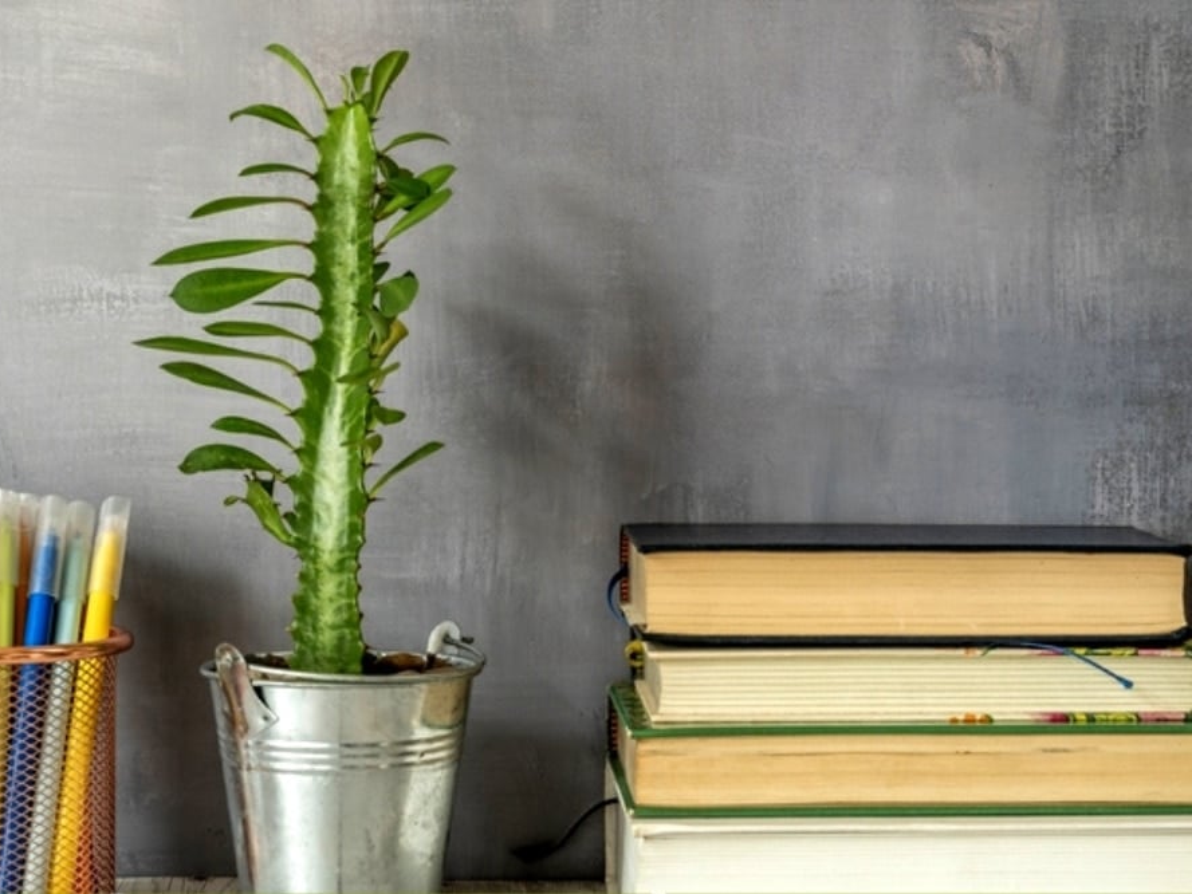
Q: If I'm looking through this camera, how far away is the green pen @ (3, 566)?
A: 101cm.
